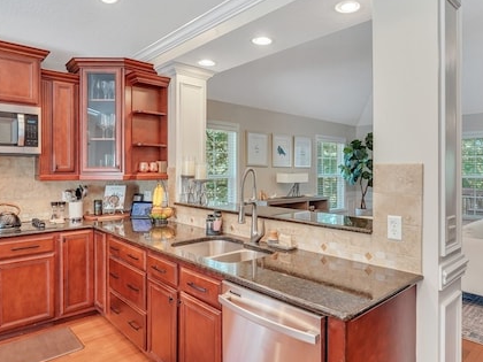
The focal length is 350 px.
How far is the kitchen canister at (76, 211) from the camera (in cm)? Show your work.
Edges: (75, 200), (75, 221)
Real span: about 21.1 cm
Apparent span = 221 - 200 = 21 px
Depth = focal length * real span / apparent span = 350 * 21.1 / 21 = 351.7 cm
